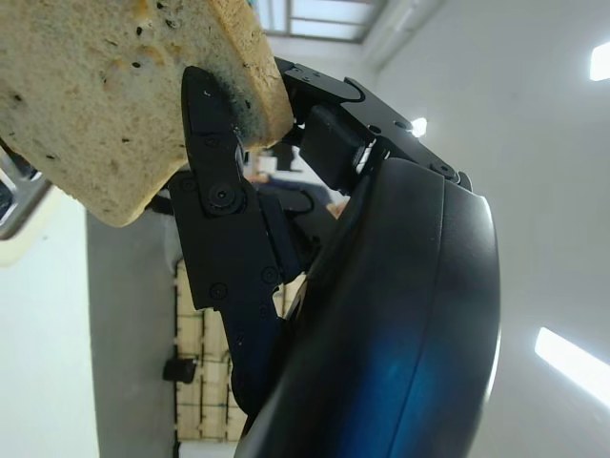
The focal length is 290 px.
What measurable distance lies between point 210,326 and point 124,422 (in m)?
1.04

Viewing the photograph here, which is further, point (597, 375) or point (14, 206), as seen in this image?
point (597, 375)

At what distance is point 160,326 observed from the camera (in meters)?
2.67

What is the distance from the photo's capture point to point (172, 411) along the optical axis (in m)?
3.19

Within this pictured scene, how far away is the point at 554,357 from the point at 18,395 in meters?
2.48

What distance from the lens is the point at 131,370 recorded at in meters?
2.19

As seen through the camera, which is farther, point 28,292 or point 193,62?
point 28,292

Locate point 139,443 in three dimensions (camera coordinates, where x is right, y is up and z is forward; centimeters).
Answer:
(-134.1, -185.2, 240.7)

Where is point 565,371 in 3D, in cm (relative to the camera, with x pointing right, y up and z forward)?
(160.3, -87.2, 166.5)

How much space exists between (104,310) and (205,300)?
214.5 centimetres

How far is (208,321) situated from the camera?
9.794ft

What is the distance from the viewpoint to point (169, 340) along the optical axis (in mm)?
2898

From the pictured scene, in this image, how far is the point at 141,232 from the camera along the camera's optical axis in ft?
7.05

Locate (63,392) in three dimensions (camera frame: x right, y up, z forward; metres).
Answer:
(-0.384, -0.274, 0.461)

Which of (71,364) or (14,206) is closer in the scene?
(14,206)

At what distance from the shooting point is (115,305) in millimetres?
1907

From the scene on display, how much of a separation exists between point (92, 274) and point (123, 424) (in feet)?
4.25

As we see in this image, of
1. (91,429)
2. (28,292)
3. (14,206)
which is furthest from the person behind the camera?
(91,429)

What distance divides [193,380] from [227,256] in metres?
3.64

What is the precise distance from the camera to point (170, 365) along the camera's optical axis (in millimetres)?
2893

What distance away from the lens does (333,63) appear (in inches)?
159.72

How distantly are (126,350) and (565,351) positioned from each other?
9.491 ft

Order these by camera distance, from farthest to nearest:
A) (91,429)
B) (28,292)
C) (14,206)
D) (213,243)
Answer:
(91,429) > (28,292) > (14,206) > (213,243)
